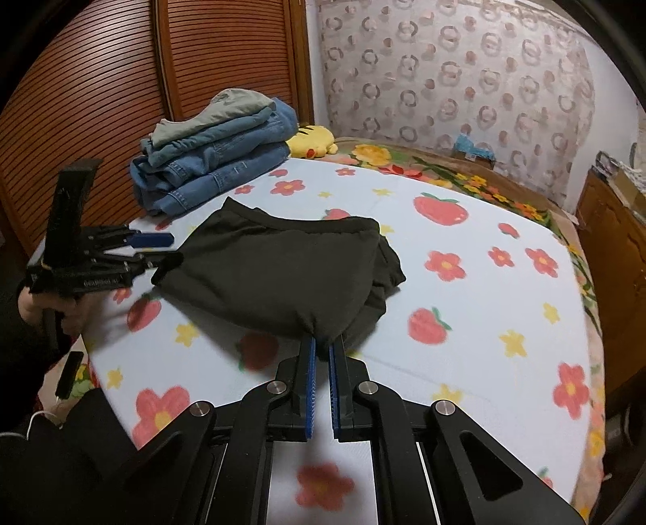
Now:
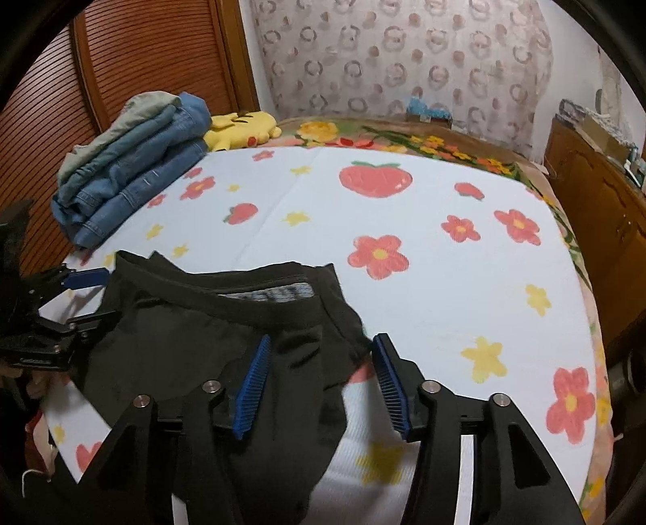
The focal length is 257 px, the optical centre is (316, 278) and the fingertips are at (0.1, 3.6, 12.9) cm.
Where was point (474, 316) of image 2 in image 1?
[507, 315]
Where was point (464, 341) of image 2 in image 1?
[500, 330]
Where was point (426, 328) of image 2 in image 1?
[477, 318]
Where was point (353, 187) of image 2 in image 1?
[425, 214]
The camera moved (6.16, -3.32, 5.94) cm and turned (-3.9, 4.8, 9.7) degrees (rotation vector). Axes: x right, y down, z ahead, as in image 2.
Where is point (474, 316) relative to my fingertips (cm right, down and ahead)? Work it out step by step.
In image 1: (507, 315)
Lens distortion: too large to triangulate
Depth by eye: about 15.2 cm
Right of the camera: about 11.0 cm
Down from the camera: about 2.6 cm
From the fingertips = (right, down, depth) - fingertips = (11.0, 2.6, 15.2) - (0.1, 3.6, 12.9) = (10.9, -1.0, 2.3) cm
Would closing now pinch that exact spot? no
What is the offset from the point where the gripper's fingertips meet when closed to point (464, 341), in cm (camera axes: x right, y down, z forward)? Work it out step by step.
In image 1: (500, 330)
Lens distortion: large, but it has little effect on this depth
With the camera's turn undone = (500, 330) rotated by (3.9, -4.8, -9.7) degrees = (472, 282)
Parallax in y = 282 - 341 = -59 px
Pixels from centre = 282 - 278 = 4 px
Depth = (focal length * move down - pixels from centre * move ahead) / parallax = (257 * (-3.32) - 4 * 5.94) / (-59) = (-853.24 - 23.76) / (-59) = -877 / (-59) = 14.9 cm
Right of the camera: about 10.0 cm
Down from the camera: about 4.2 cm
From the fingertips = (right, down, depth) - fingertips = (10.0, 4.2, 14.9) - (0.1, 3.6, 12.9) = (9.9, 0.6, 2.0) cm
Would closing now pinch that exact spot? no
